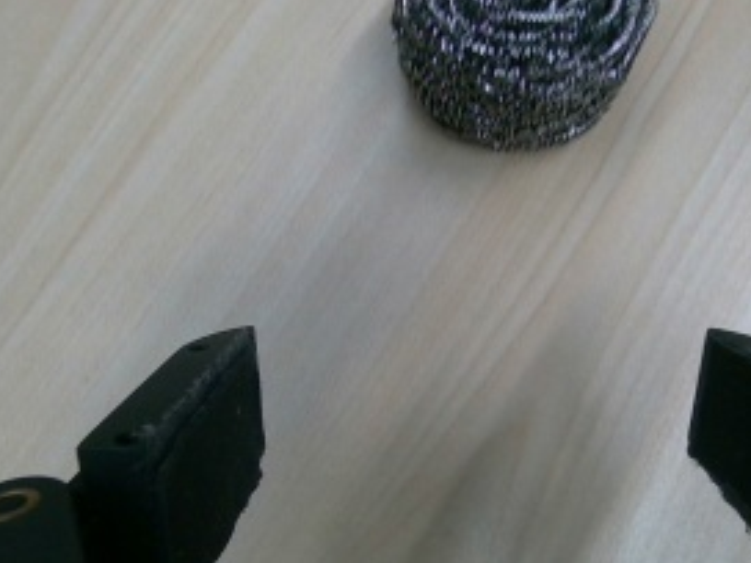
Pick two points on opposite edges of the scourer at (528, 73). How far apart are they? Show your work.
Physical span ≈ 5.0 cm
Opposite edges: (404, 73), (628, 73)
Span in pixels = 628 - 404 = 224 px
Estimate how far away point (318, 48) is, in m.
0.164
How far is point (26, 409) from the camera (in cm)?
15.1
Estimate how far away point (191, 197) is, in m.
0.158
